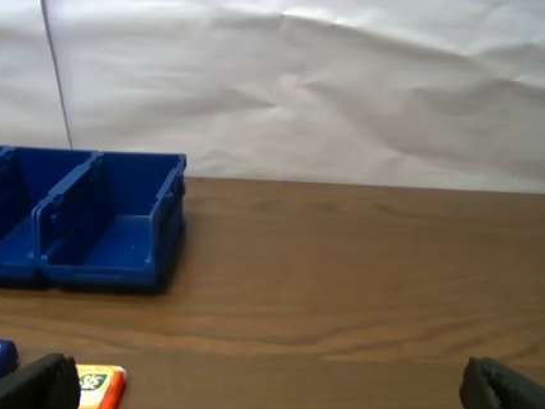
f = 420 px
how far is the orange box @ [103, 379] in front of gripper along the direction its pointing
12.0 centimetres
What's the planar correction from the current tool axis to the orange box @ [103, 379]?
11.6 centimetres left / 14.3 centimetres down
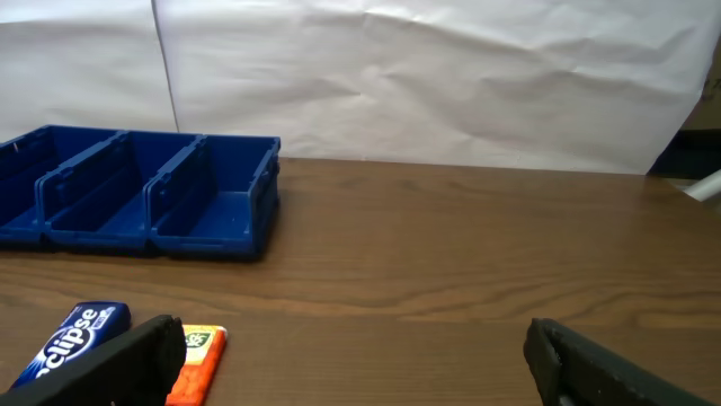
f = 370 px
how far is the orange box @ [206, 337] in front of gripper along the direction its pointing
12.0 centimetres
What's the planar correction from the current tool axis to the blue pack @ [96, 321]?
19.6 centimetres left / 12.9 centimetres down
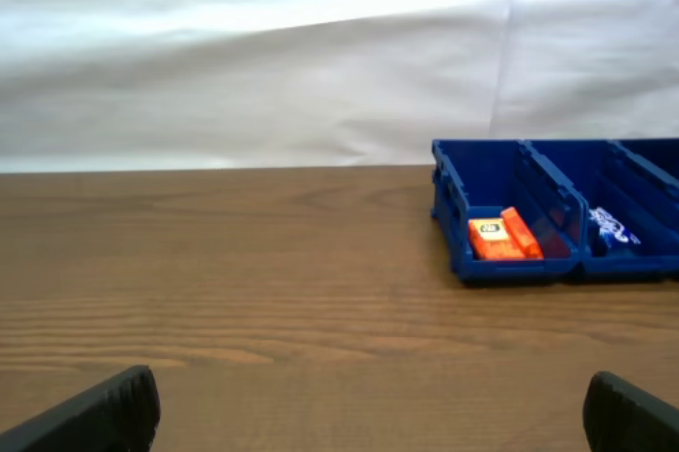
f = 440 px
how far is the orange box @ [495, 246] in front of gripper along the direction its pointing
28.1 centimetres
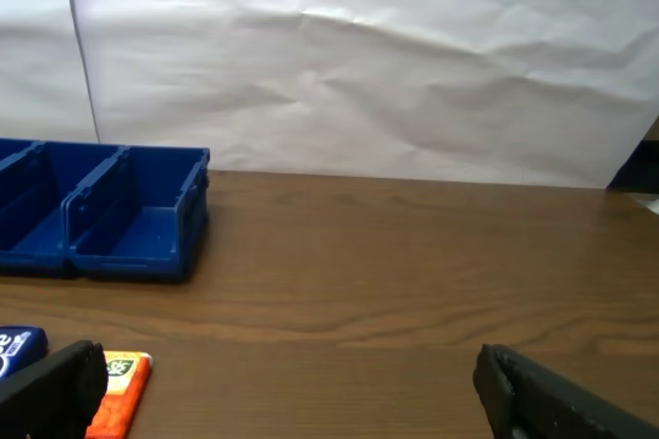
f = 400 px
how far is the orange box @ [127, 365] in front of gripper along the direction its pointing
12.0 centimetres
